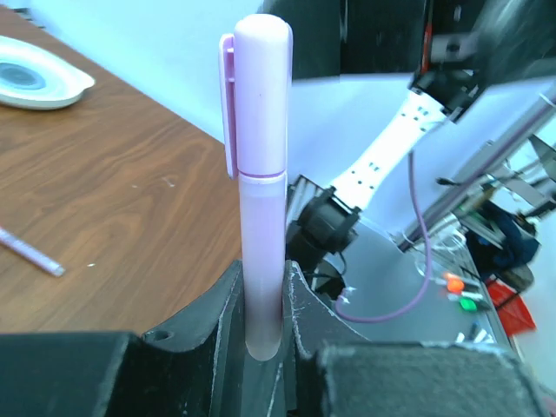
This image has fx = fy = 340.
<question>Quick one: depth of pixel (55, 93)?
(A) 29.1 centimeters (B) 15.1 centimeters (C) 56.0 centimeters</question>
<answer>(C)</answer>
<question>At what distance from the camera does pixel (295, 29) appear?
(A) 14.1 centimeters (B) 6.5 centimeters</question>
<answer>(A)</answer>
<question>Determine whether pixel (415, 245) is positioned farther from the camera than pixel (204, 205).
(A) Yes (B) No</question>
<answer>(A)</answer>
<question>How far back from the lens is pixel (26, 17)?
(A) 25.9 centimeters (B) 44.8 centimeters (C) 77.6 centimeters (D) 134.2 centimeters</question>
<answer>(C)</answer>
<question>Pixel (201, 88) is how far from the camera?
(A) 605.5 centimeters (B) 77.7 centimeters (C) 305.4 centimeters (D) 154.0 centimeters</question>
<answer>(B)</answer>
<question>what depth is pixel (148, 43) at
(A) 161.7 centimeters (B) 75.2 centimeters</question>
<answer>(B)</answer>
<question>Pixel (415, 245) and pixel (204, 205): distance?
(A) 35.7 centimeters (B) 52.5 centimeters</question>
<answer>(B)</answer>
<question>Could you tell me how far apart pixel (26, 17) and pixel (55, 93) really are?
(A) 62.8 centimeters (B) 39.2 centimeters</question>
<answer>(B)</answer>
